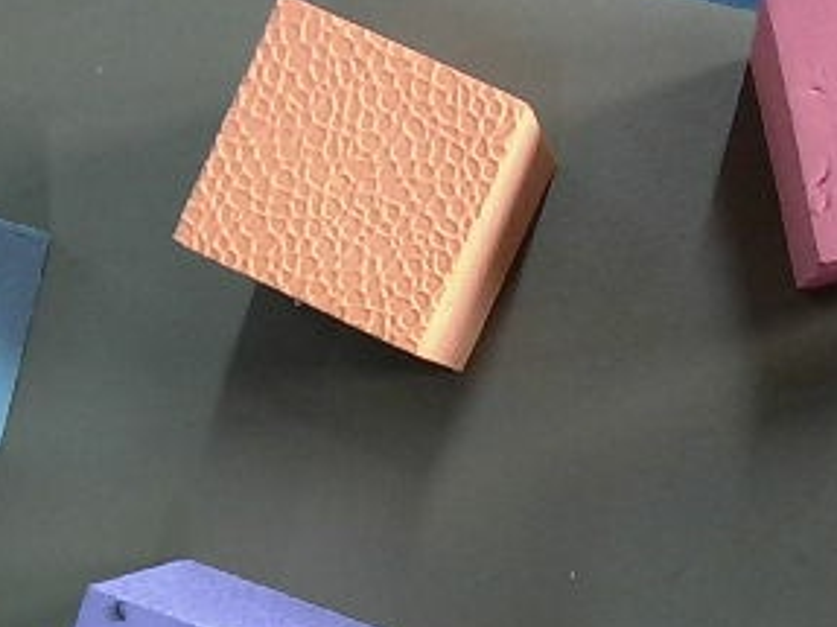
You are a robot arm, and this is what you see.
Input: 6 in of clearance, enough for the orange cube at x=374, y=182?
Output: Yes
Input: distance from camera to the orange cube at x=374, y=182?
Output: Around 11.4 in
